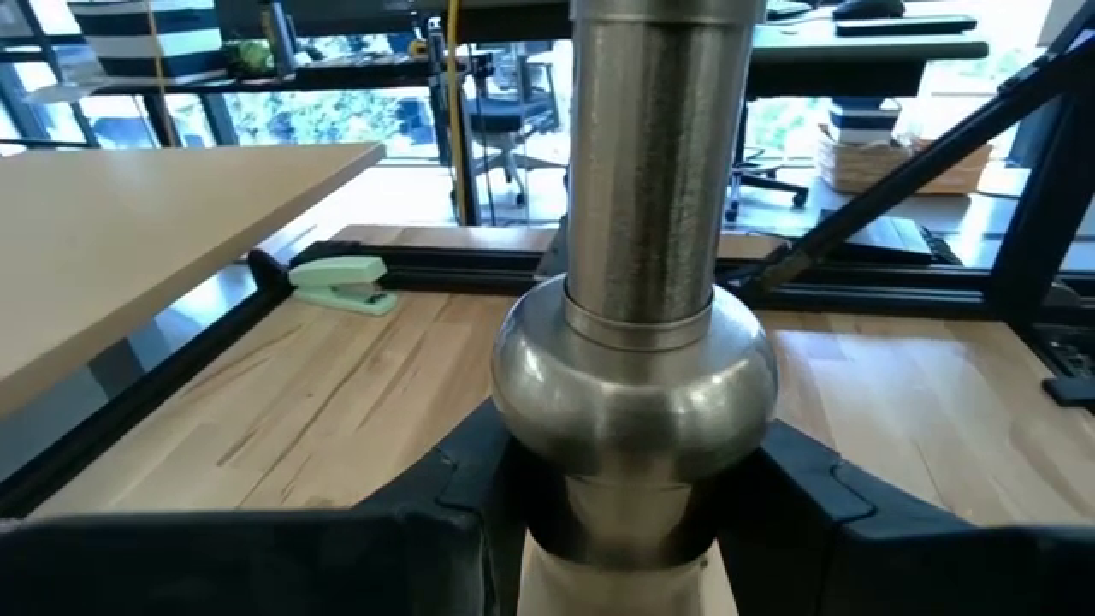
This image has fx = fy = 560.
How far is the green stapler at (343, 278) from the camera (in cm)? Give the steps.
Physical span ≈ 5.6 cm
Opposite edges: (343, 257), (343, 308)
Apparent span = 308 − 257 = 51 px
Depth = focal length × physical span / apparent span = 560 × 5.6 / 51 = 61.5 cm
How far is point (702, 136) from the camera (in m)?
0.061
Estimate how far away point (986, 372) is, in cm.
46.1
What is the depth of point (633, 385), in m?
0.069
